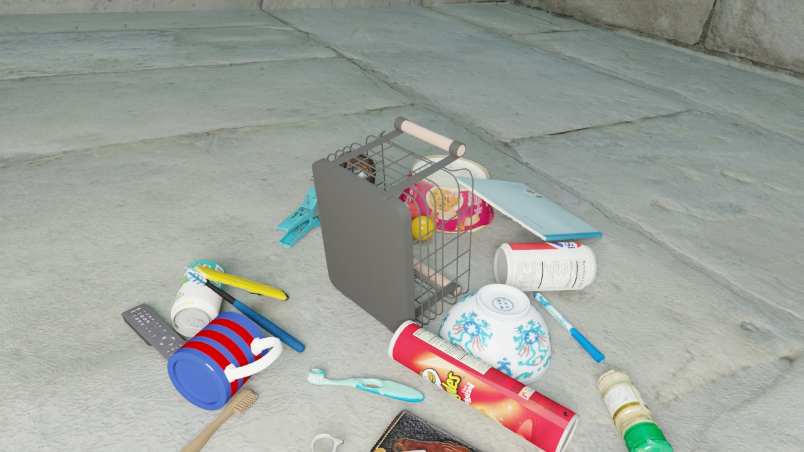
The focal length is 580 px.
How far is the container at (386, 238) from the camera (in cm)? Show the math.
Edges: (394, 119), (393, 331)
Physical size ~ 27.2 cm
Apparent size = sqrt((394 - 393)**2 + (331 - 119)**2) = 212 px
Distance = focal length * physical size / apparent size = 580 * 27.2 / 212 = 74.4 cm
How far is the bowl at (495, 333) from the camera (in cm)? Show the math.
Edges: (449, 309), (549, 365)
Physical size ~ 14.1 cm
Apparent size = sqrt((549 - 449)**2 + (365 - 309)**2) = 115 px
Distance = focal length * physical size / apparent size = 580 * 14.1 / 115 = 71.1 cm
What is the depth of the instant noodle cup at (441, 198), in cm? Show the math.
Edges: (399, 198), (481, 199)
Physical size ~ 14.6 cm
Apparent size = sqrt((481 - 399)**2 + (199 - 198)**2) = 82 px
Distance = focal length * physical size / apparent size = 580 * 14.6 / 82 = 103.3 cm
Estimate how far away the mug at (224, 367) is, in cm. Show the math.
Edges: (181, 395), (257, 327)
Physical size ~ 10.9 cm
Apparent size = sqrt((257 - 181)**2 + (395 - 327)**2) = 102 px
Distance = focal length * physical size / apparent size = 580 * 10.9 / 102 = 62.0 cm
